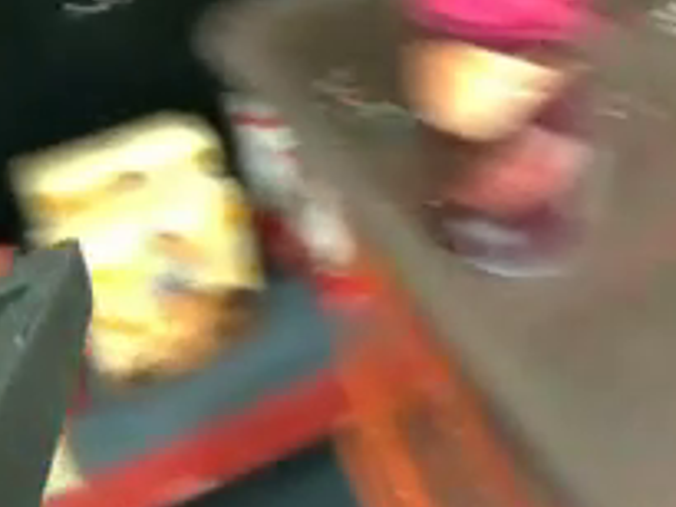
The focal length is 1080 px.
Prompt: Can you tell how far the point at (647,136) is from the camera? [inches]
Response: ~19.2 inches

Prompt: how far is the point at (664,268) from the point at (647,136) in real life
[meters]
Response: ~0.082 meters

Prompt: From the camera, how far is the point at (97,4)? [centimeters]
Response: ~79.9 centimeters

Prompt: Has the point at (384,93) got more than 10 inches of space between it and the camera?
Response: yes

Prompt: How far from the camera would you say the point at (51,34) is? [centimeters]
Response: ~80.0 centimeters

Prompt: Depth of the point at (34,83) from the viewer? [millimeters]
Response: ~817 millimeters

